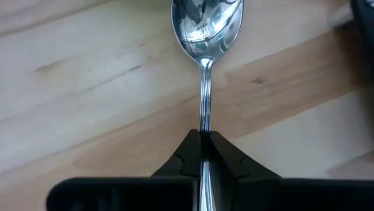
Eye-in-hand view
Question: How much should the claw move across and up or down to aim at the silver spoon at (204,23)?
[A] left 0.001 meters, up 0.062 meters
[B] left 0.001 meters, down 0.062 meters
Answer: [A]

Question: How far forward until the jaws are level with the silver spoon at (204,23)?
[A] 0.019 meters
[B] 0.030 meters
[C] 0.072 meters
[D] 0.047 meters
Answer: [A]

